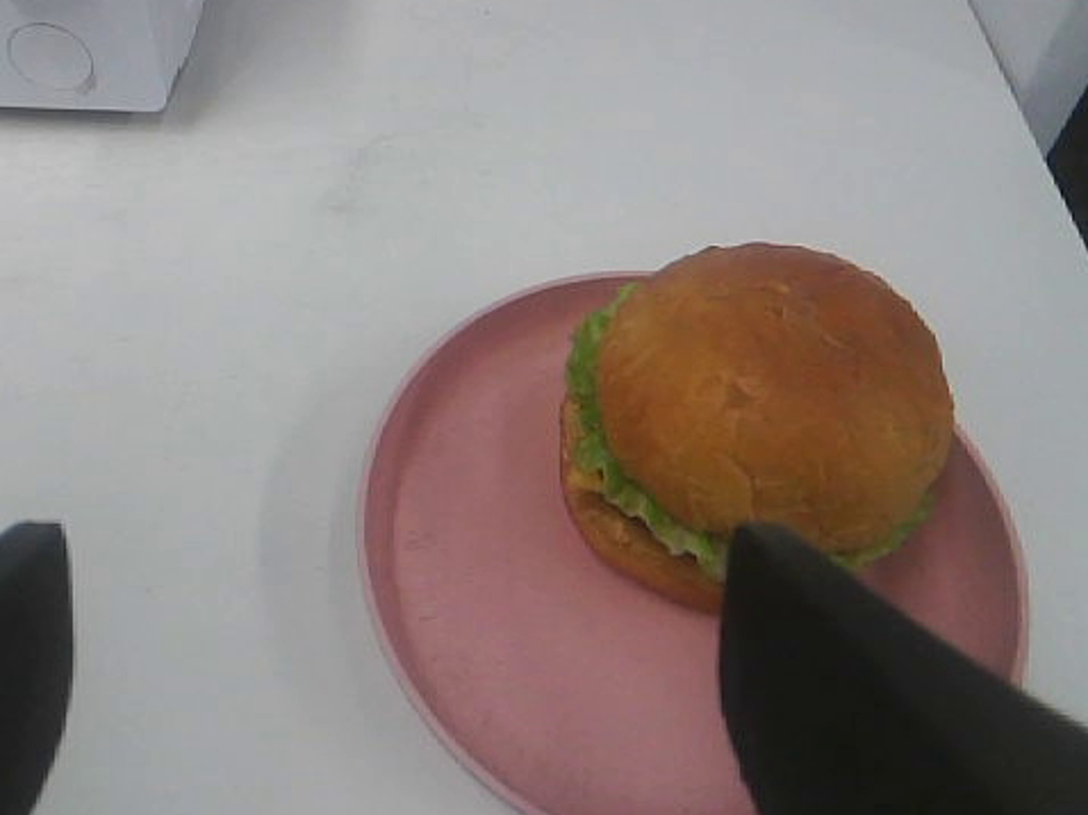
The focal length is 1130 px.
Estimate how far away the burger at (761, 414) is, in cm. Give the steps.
Real size ≈ 11.8 cm
Opposite edges: (562, 477), (940, 359)
Apparent size = √((940 - 562)² + (477 - 359)²) = 396 px
Depth = focal length · real size / apparent size = 1130 · 11.8 / 396 = 33.7 cm
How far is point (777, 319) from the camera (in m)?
0.33
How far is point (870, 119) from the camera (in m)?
0.54
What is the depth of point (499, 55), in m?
0.57
